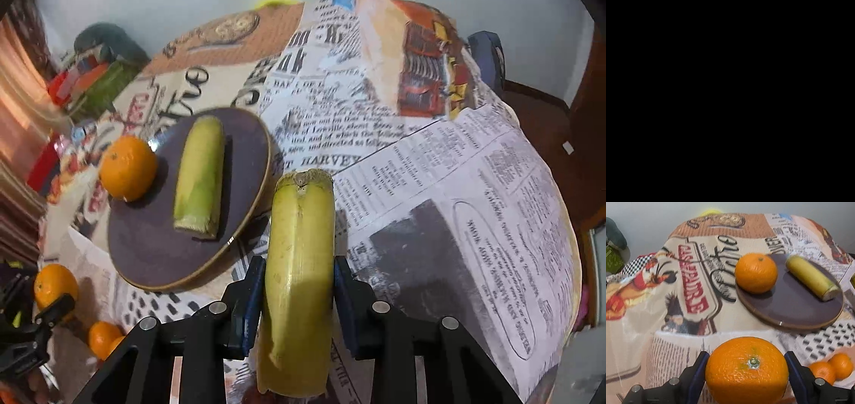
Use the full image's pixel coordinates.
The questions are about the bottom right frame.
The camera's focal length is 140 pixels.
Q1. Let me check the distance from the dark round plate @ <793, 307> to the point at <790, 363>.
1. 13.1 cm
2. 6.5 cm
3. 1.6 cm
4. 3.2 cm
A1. 1

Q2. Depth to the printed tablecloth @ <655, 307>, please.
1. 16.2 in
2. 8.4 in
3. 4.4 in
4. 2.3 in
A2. 2

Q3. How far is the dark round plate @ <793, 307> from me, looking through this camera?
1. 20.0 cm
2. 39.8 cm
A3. 1

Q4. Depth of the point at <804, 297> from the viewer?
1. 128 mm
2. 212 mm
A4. 2

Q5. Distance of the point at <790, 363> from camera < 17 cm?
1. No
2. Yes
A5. 2

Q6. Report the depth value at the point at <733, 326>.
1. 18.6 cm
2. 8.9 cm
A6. 1

